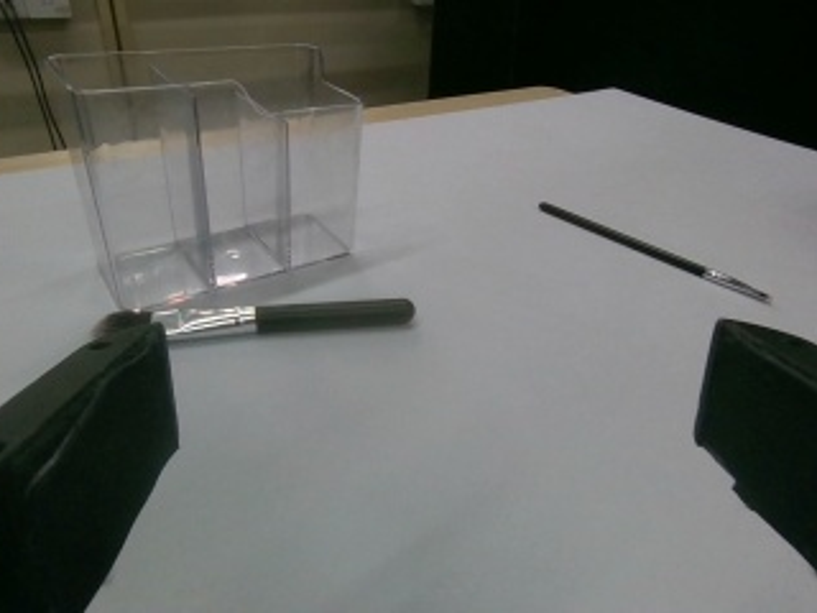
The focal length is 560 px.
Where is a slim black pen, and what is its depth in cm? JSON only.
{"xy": [634, 243], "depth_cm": 35.0}
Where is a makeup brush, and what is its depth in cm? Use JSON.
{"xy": [358, 312], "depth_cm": 25.9}
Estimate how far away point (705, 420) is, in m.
0.079
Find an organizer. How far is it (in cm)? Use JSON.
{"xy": [213, 136], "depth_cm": 23.2}
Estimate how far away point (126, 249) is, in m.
0.238
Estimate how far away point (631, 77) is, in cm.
121.0
